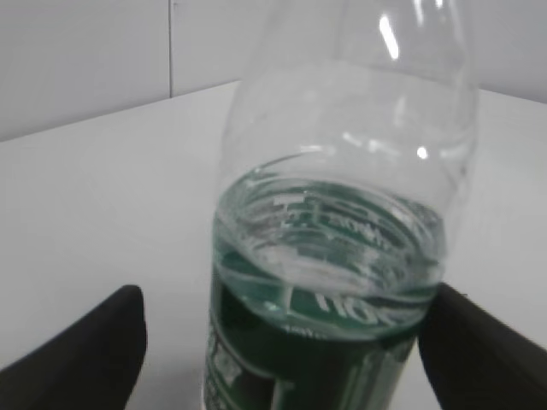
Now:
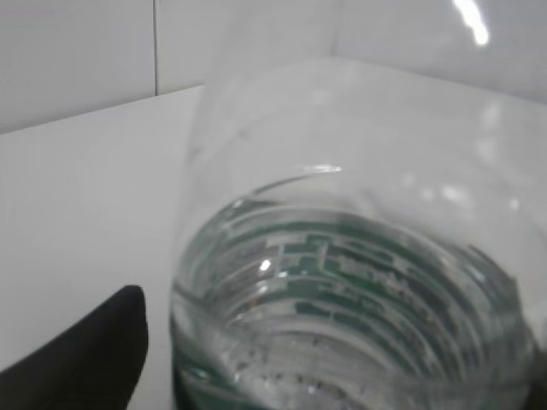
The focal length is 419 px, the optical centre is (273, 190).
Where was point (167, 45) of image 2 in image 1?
[180, 52]
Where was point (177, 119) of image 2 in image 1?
[191, 119]
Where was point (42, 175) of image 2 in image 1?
[78, 167]
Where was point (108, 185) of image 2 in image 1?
[135, 176]
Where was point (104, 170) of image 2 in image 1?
[130, 163]
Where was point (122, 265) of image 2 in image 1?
[153, 239]
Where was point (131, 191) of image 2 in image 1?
[155, 181]
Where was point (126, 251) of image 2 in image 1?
[155, 229]
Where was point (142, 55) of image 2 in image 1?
[158, 62]
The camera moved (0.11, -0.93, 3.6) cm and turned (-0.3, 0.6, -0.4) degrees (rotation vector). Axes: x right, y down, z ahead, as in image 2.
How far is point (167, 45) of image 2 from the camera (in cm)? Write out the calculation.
In image 1: (180, 52)
Lens distortion: small
With the camera's turn undone = (180, 52) rotated by (0.3, -0.6, 0.4) degrees = (176, 49)
Disparity in x = 176 - 167 = 9 px, too small to triangulate
Estimated depth ≈ 40.2 cm
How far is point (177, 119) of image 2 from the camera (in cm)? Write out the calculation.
In image 1: (191, 119)
Lens distortion: small
With the camera's turn undone = (191, 119) rotated by (0.3, -0.6, 0.4) degrees = (187, 116)
Disparity in x = 187 - 177 = 10 px
Pixels from centre = 187 - 273 = -86 px
Depth = (focal length · move right - pixels from centre · move ahead) / disparity = (419 · 0.11 - (-86) · 3.6) / 10 = (46.09 - (-309.6)) / 10 = 355.69 / 10 = 35.6 cm
